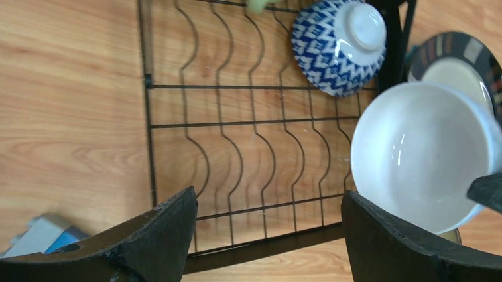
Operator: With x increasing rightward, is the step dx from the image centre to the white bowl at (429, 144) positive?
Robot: Yes.
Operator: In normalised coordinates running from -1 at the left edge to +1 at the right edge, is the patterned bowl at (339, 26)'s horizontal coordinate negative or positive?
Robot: Positive.
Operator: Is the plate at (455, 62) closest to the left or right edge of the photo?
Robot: Right.
